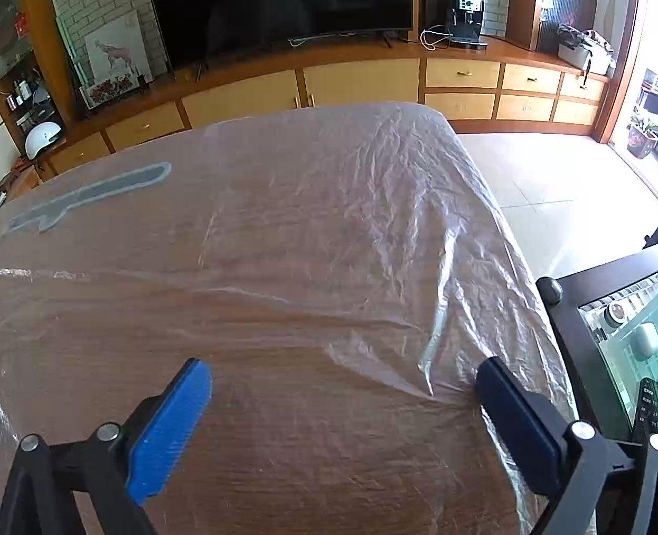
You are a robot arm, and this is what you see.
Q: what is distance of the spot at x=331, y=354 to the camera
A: It's about 12.1 cm away.
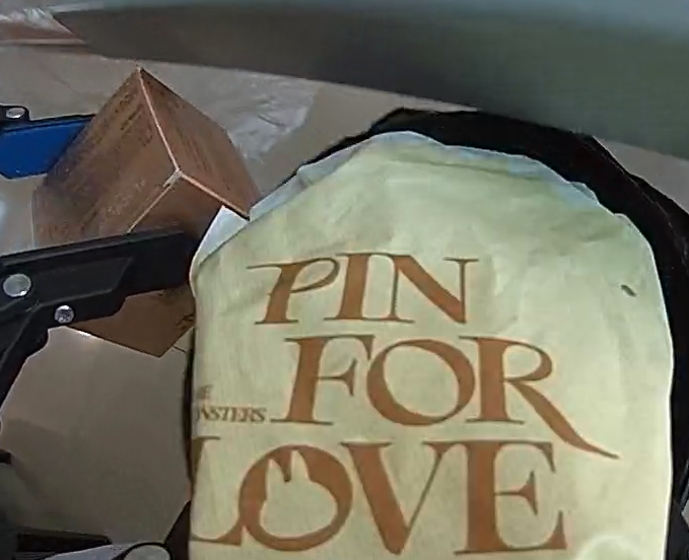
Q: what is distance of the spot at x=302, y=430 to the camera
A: It's about 8.4 cm away.
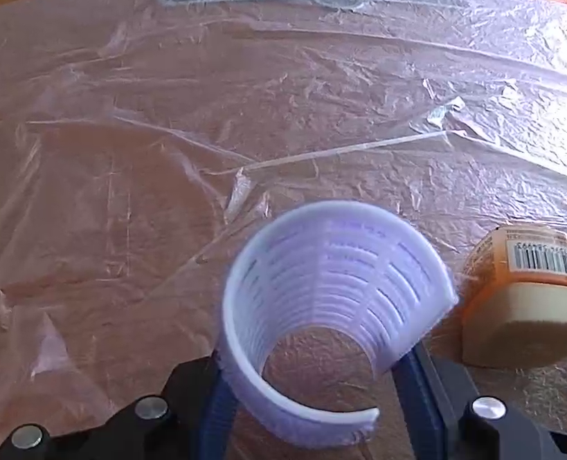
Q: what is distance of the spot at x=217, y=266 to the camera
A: It's about 15.5 cm away.
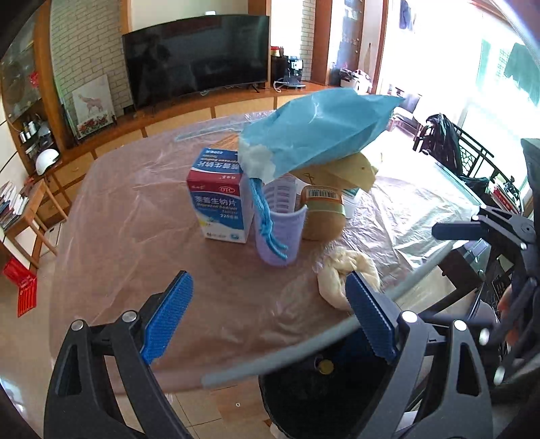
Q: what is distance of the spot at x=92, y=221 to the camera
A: It's about 21.2 cm away.
